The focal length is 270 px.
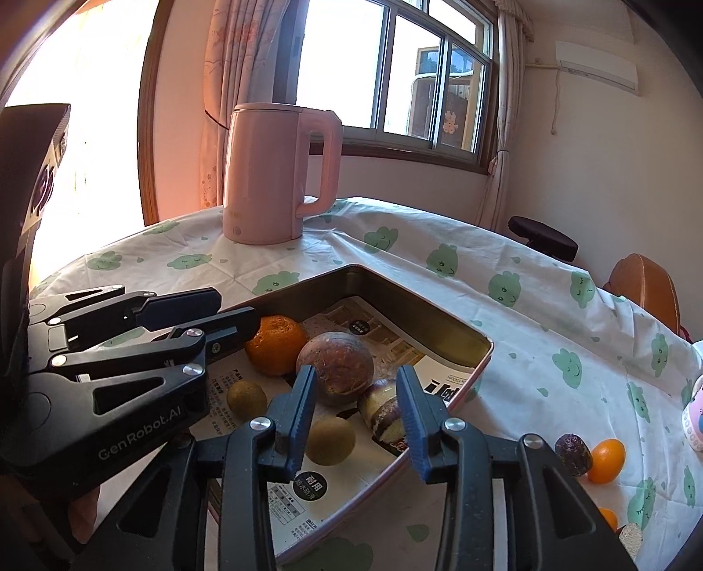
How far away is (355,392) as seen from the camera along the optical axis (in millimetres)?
154

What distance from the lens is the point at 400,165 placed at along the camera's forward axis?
4.520ft

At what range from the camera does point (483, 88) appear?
1474mm

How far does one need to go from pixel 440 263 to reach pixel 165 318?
0.327m

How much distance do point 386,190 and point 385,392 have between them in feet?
4.744

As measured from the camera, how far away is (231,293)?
27.0 centimetres

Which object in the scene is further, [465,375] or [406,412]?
[465,375]

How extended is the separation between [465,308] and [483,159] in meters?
2.160

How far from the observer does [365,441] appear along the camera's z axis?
15.3cm

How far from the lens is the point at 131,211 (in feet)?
2.433

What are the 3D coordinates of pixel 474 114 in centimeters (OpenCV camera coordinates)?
(97.8, -153.2, 164.0)

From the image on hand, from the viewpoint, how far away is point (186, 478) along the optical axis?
5.1 centimetres

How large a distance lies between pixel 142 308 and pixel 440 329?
0.209 m

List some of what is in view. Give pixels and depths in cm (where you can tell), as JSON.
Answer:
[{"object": "dark fruit", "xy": [574, 455]}, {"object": "metal tray", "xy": [422, 319], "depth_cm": 22.2}, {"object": "brown-purple round fruit", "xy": [336, 367], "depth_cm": 15.2}, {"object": "purple-and-white chunk", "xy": [381, 413], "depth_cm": 14.0}, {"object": "pink kettle", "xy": [281, 174], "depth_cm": 34.5}]

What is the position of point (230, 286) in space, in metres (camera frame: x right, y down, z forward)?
(-0.140, -0.018, 0.281)

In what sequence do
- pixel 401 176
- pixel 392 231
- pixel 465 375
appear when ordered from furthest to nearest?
pixel 401 176 > pixel 392 231 > pixel 465 375

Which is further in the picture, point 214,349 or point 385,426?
point 385,426

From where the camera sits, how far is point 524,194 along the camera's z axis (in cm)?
189.9
